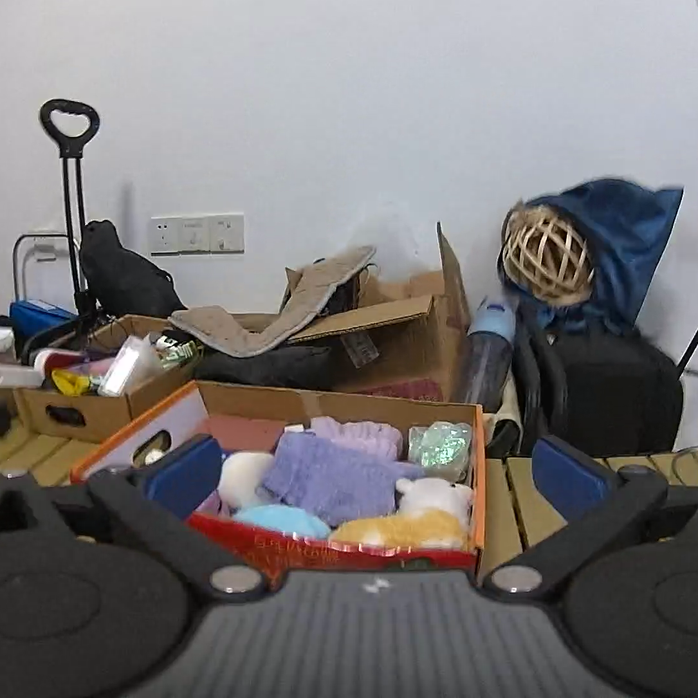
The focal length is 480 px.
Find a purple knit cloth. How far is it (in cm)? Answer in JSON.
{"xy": [339, 484], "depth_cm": 39.2}
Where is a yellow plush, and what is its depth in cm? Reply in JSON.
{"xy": [433, 527], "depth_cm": 30.5}
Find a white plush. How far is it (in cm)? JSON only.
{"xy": [429, 493], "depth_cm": 36.4}
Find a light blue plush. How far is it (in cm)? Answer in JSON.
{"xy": [275, 516], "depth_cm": 33.3}
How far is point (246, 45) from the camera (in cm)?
94.0
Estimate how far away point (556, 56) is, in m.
0.891
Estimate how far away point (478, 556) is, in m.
0.273
